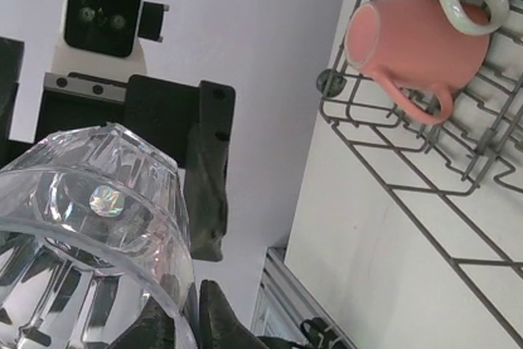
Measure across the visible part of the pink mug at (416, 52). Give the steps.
Real size ≈ 12.1 cm
Edges: (358, 10), (463, 87)
Size in the image = sqrt((463 - 358)^2 + (87 - 10)^2) = 130 px
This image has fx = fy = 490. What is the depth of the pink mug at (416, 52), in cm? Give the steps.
Distance = focal length * real size / size in the image = 490 * 12.1 / 130 = 45.6 cm
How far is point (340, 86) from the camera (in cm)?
54.4
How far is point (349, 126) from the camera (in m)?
0.662
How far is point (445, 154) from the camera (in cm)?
48.8
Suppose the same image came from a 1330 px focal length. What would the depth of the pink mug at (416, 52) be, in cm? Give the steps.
Distance = focal length * real size / size in the image = 1330 * 12.1 / 130 = 123.8 cm
